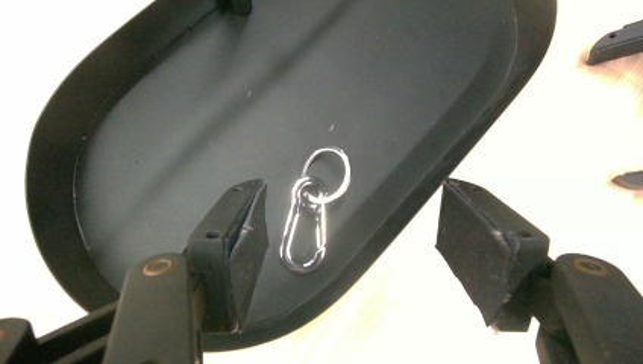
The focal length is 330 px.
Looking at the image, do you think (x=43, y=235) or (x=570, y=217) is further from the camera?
(x=570, y=217)

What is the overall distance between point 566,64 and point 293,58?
6.93 inches

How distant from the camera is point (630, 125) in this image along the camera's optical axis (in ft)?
0.684

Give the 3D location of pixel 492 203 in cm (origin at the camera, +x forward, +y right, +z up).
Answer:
(8.3, 4.4, -0.6)

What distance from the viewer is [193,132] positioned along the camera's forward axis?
0.571 ft

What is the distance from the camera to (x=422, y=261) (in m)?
0.177

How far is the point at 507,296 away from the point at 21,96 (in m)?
0.226

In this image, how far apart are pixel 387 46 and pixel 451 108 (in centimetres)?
5.4

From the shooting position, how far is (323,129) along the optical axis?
0.602 ft

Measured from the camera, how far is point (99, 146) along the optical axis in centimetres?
16.6

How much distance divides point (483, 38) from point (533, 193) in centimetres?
10.1

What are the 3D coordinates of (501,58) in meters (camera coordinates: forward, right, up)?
(0.206, 0.115, 0.078)

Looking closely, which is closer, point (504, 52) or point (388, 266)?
point (388, 266)

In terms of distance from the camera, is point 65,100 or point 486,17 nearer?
point 65,100

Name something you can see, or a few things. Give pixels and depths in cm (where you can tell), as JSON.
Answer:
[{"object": "silver carabiner", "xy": [304, 231], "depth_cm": 17.2}, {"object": "small key ring", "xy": [329, 169]}, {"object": "black oval tray", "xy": [229, 114], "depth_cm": 17.8}]

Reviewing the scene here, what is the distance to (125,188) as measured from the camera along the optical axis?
16.5cm

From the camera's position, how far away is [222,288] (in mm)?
71

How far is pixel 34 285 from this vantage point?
0.499 feet
